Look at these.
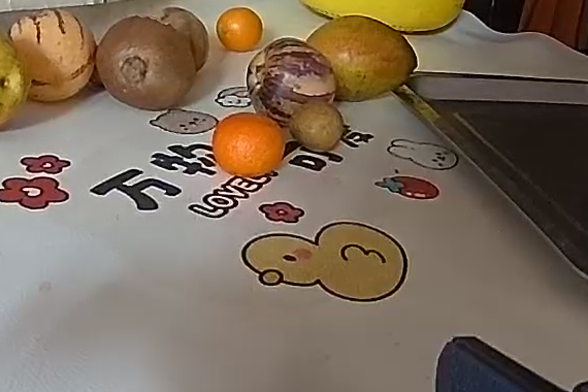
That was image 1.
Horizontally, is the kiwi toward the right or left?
left
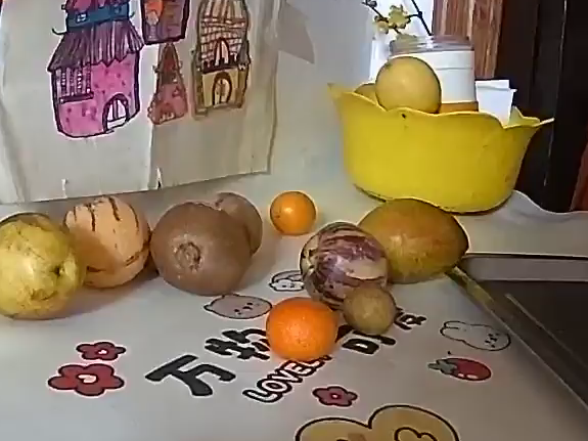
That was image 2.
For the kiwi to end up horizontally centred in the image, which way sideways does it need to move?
right
